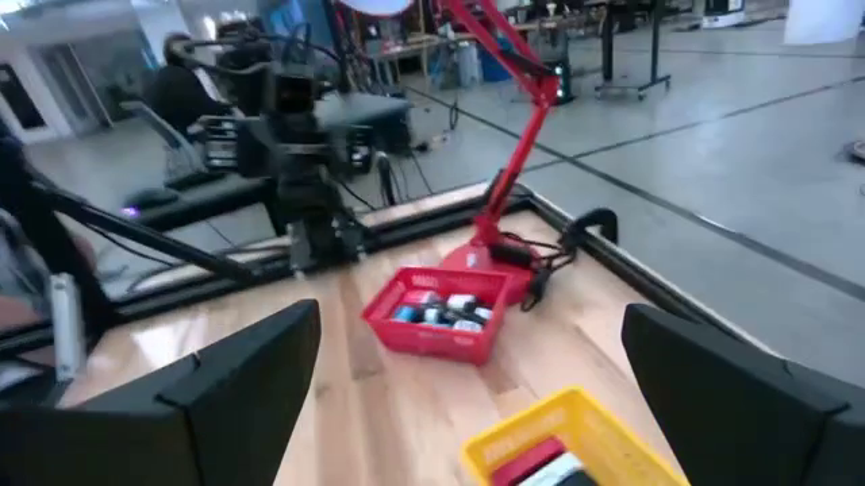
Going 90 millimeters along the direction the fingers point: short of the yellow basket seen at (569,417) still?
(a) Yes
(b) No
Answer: a
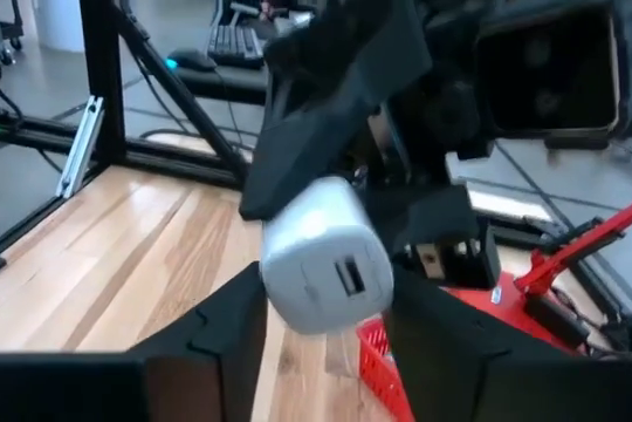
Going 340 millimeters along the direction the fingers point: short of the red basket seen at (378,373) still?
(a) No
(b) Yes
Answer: a
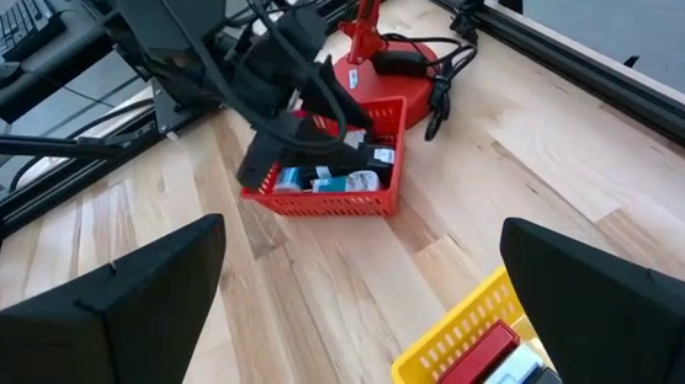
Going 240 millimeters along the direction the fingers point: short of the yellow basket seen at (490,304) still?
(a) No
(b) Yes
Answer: a
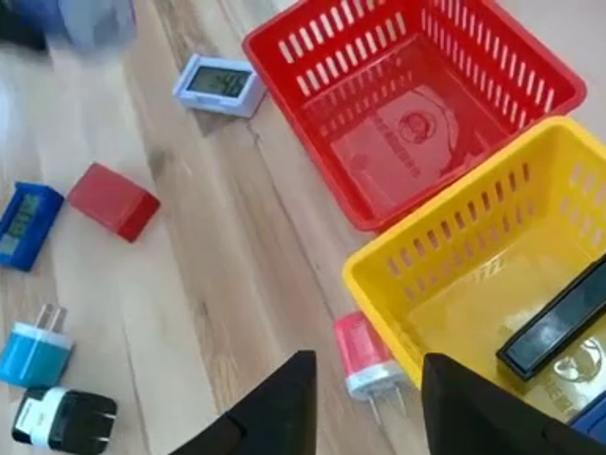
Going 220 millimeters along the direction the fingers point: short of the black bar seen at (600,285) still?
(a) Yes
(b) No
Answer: b
